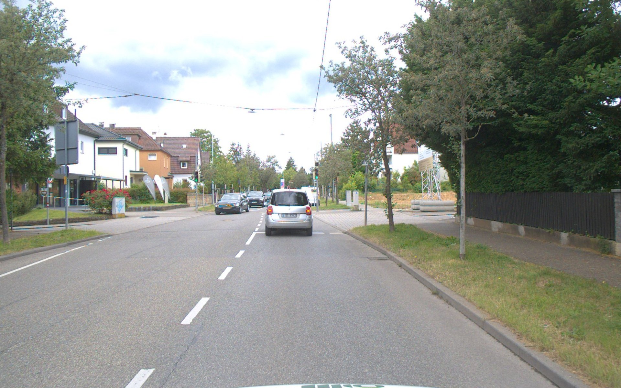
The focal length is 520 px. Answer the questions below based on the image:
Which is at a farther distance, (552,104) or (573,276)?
(552,104)

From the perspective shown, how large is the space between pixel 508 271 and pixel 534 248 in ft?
12.0

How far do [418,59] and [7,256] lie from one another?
35.3 feet

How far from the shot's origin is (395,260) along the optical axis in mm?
11804

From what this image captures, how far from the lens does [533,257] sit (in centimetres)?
1003

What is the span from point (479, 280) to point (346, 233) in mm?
11195

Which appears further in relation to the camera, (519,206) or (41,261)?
(519,206)

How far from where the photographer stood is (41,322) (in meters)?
6.19

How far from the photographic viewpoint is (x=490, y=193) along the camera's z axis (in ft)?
55.4

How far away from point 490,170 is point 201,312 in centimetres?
1243

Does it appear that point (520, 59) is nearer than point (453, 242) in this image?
Yes

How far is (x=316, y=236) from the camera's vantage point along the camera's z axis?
17.9 metres

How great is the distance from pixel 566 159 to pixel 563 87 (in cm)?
197

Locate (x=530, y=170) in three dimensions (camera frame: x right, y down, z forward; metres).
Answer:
(5.58, -0.50, 13.58)

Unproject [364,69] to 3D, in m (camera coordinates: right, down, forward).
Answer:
(1.45, -3.47, 15.62)

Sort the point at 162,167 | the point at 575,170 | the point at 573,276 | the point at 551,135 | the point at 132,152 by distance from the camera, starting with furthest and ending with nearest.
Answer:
the point at 162,167 → the point at 132,152 → the point at 551,135 → the point at 575,170 → the point at 573,276

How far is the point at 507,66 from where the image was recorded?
12.2 meters

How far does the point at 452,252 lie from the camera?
10911 millimetres

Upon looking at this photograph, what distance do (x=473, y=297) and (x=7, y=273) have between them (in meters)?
9.10

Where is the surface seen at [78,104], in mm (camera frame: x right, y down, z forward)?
(-7452, -2580, 16377)

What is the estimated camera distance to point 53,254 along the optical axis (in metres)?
13.5

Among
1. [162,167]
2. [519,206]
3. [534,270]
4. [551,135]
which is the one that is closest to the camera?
[534,270]

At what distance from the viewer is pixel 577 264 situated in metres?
8.98
